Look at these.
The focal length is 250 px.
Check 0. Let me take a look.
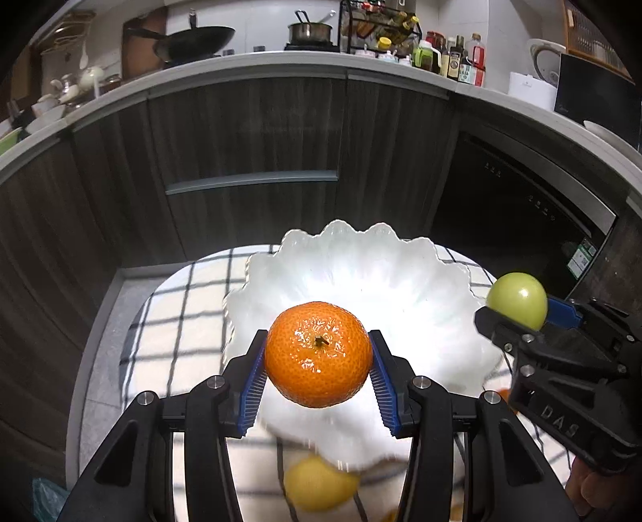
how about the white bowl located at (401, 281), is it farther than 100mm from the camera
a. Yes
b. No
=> a. Yes
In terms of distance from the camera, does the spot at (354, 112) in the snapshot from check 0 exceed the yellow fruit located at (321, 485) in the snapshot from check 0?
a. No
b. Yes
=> b. Yes
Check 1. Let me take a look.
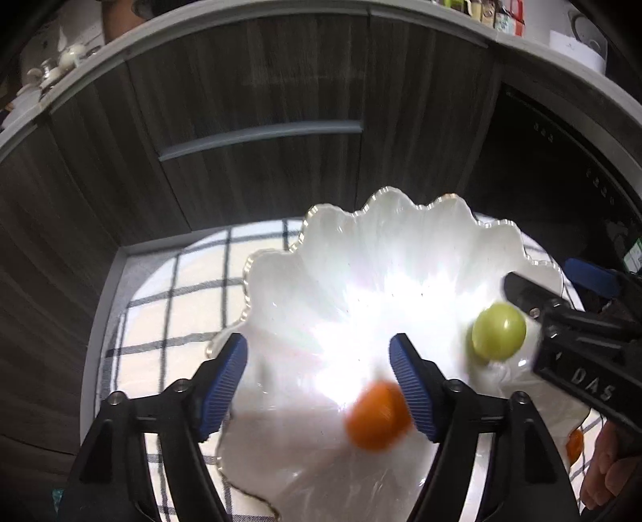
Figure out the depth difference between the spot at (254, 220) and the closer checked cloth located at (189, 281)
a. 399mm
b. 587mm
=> b. 587mm
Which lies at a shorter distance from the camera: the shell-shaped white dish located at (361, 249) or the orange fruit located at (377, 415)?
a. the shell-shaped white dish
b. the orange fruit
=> b. the orange fruit
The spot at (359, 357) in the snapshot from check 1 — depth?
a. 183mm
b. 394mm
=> a. 183mm
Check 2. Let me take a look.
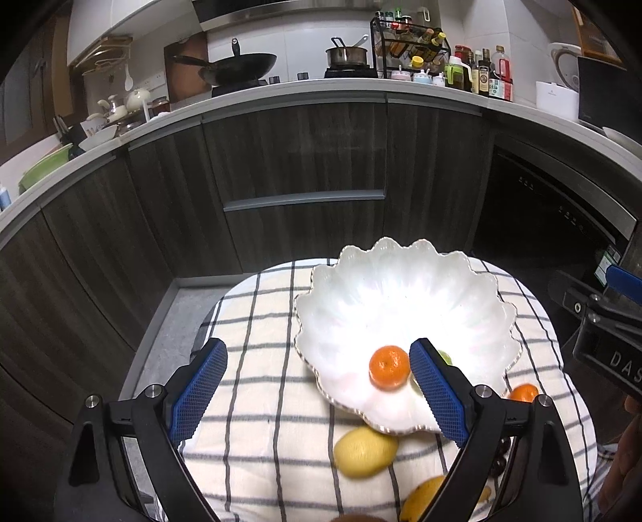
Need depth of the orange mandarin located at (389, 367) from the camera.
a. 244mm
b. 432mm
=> a. 244mm
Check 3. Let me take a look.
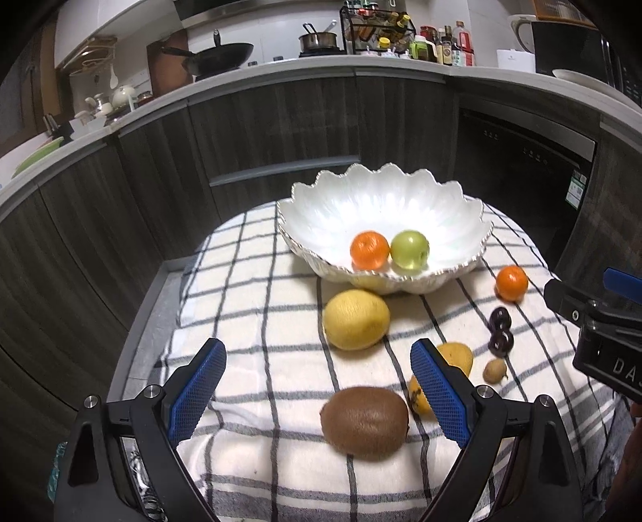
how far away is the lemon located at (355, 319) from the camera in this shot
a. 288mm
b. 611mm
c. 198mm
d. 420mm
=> c. 198mm
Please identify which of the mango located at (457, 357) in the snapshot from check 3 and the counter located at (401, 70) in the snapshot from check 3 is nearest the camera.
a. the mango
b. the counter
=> a. the mango
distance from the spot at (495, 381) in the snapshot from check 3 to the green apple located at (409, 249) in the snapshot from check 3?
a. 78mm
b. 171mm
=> b. 171mm
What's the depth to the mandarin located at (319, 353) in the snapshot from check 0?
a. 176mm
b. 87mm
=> b. 87mm
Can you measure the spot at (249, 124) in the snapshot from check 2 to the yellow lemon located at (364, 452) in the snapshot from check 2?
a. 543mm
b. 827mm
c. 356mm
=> b. 827mm
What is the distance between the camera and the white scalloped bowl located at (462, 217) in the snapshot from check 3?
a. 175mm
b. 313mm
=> b. 313mm
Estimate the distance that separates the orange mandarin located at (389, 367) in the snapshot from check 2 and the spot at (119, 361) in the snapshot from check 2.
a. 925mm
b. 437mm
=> a. 925mm
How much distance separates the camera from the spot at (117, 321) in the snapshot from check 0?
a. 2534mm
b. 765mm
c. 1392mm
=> b. 765mm
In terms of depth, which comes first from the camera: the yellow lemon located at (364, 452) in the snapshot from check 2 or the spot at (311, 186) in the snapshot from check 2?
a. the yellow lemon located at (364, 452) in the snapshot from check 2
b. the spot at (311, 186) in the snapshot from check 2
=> a. the yellow lemon located at (364, 452) in the snapshot from check 2
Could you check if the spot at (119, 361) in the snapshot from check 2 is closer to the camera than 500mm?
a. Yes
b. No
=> b. No
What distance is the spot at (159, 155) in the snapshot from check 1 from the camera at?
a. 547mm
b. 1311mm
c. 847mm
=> a. 547mm
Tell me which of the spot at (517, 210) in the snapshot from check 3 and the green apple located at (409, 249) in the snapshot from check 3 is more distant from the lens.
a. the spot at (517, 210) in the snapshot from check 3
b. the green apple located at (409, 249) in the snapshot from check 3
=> a. the spot at (517, 210) in the snapshot from check 3
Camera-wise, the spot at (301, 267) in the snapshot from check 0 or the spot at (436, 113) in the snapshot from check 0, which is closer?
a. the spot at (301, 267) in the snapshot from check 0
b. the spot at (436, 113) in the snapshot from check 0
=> a. the spot at (301, 267) in the snapshot from check 0
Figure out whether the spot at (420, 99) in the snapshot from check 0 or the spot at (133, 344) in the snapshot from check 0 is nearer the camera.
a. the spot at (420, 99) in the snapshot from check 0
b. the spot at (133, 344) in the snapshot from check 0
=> b. the spot at (133, 344) in the snapshot from check 0
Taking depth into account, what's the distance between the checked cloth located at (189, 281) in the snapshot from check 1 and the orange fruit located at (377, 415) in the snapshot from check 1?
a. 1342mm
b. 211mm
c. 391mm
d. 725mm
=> b. 211mm
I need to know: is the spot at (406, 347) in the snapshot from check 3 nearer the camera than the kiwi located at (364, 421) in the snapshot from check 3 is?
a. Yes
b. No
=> b. No
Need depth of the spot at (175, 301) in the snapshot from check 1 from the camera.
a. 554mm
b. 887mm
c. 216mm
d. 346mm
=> c. 216mm
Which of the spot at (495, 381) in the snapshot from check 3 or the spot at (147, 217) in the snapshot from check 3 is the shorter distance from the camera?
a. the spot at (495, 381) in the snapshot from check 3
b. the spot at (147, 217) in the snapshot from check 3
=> a. the spot at (495, 381) in the snapshot from check 3
